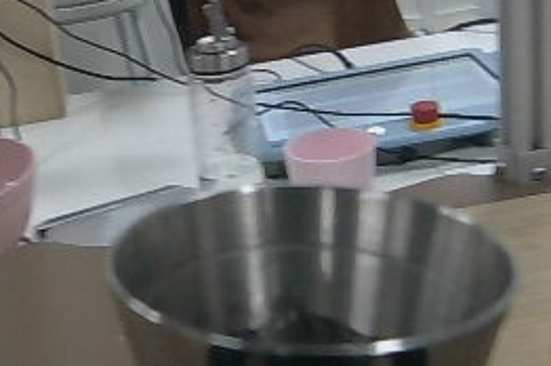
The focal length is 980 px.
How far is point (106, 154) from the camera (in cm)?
109.3
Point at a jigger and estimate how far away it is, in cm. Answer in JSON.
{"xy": [312, 327], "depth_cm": 17.2}
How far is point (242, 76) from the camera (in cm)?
84.9
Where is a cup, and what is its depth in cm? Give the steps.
Location: (335, 156)
Opposite edges: (284, 153), (374, 160)
Size in the image = sqrt((374 - 284)^2 + (160 - 153)^2) = 90 px
Actual size: about 7.5 cm
Distance = focal length * actual size / size in the image = 980 * 7.5 / 90 = 81.7 cm
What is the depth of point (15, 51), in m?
1.207
